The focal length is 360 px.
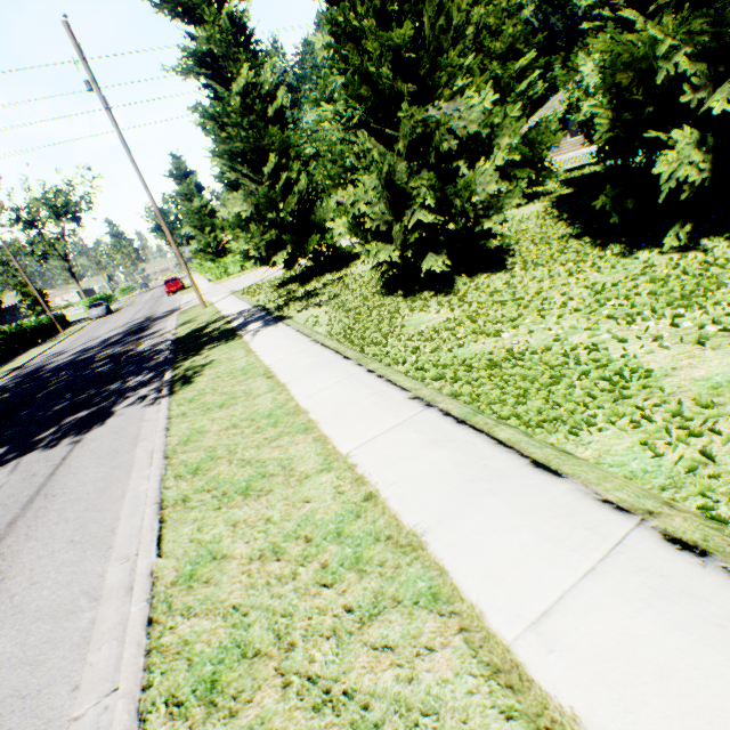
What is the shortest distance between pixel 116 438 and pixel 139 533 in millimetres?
3370

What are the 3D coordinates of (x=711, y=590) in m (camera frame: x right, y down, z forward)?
(1.77, 1.15, 1.87)

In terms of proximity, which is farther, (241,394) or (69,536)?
(241,394)

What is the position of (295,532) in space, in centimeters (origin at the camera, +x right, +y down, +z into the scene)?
(-58, 141, 307)

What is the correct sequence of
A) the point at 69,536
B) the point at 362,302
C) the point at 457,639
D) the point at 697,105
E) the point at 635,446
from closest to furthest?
the point at 457,639 → the point at 635,446 → the point at 69,536 → the point at 697,105 → the point at 362,302

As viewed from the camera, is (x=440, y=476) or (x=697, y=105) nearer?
(x=440, y=476)

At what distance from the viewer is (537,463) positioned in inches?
116

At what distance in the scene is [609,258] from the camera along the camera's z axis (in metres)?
7.04

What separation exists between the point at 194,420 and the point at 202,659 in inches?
161

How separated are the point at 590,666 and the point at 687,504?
1334 mm

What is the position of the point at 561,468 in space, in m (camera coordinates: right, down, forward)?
(1.53, 0.80, 2.83)

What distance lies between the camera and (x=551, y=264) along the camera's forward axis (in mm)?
7902

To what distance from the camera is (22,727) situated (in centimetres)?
241

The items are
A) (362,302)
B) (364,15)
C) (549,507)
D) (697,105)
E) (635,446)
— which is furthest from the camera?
(362,302)

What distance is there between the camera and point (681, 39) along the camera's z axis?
15.4 feet

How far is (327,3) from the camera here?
7.27 metres

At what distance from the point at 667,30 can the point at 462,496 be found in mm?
6301

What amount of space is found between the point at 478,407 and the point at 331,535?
207 centimetres

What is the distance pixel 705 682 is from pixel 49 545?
5.75 m

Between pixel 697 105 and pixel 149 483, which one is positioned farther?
pixel 697 105

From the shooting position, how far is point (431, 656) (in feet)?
6.47

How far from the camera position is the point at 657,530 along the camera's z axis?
7.25 feet

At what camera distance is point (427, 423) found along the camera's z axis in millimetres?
3912
